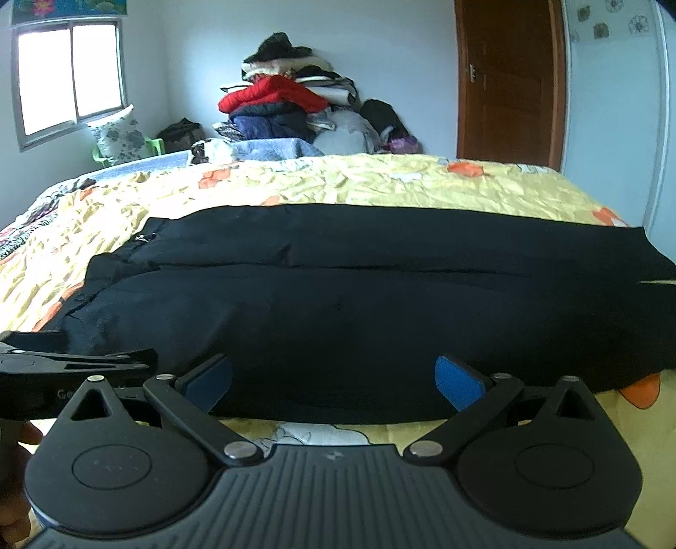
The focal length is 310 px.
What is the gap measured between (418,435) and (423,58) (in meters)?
2.571

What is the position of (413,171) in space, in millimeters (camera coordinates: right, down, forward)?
(156, -223, 585)

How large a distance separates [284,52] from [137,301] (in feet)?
7.220

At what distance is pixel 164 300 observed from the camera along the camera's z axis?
0.273 metres

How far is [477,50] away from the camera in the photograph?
66.32 inches

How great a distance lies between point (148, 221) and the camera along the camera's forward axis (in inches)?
17.78

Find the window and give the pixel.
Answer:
(72,75)

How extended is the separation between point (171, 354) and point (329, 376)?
12.3 cm

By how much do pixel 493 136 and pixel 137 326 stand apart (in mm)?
2567

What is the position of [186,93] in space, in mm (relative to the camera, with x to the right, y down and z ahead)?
(-1413, -1813, 2364)

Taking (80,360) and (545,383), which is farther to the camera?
(545,383)

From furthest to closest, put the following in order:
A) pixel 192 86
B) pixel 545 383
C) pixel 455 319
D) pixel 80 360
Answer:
pixel 192 86 > pixel 455 319 > pixel 545 383 > pixel 80 360

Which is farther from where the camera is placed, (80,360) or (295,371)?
(295,371)

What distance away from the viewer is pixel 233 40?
79.68 inches

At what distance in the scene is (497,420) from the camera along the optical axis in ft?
0.219

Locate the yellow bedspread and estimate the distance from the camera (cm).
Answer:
[380, 181], 53.9 cm

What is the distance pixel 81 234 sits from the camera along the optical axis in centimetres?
50.3

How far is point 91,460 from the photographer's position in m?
0.041

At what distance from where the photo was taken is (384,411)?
17.0 cm
